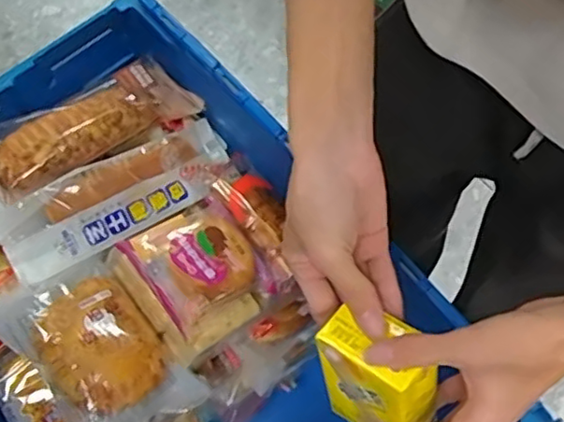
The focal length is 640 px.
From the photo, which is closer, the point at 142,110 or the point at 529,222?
the point at 529,222

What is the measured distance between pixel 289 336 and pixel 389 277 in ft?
1.000

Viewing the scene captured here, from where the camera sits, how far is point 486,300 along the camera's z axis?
73.1cm

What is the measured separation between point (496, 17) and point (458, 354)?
0.226m

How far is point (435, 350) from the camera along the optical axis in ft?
1.220

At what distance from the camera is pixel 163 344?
59.6 centimetres

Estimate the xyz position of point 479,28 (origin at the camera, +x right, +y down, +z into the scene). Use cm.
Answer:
(13.6, -12.6, 44.7)

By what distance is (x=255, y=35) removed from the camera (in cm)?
148.4

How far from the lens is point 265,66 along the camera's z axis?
1.470 m

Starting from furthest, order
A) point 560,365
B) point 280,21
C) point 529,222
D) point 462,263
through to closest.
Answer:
point 280,21, point 462,263, point 529,222, point 560,365

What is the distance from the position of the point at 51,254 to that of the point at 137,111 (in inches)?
6.81

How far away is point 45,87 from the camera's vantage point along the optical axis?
2.219ft

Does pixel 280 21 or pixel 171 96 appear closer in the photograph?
pixel 171 96

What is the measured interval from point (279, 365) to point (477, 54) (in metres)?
0.391

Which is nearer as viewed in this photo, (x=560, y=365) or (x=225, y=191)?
(x=560, y=365)

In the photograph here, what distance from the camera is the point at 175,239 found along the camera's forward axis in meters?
0.582

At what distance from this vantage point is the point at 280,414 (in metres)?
0.817

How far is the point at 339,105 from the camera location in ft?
1.282

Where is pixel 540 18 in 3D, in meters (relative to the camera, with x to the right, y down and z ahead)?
(0.163, -0.122, 0.412)

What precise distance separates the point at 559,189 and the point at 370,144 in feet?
0.717

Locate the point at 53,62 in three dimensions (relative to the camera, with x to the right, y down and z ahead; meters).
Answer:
(-0.241, -0.158, 0.664)

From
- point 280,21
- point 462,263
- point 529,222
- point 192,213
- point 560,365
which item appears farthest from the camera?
point 280,21

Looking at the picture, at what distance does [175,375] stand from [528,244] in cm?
35.2
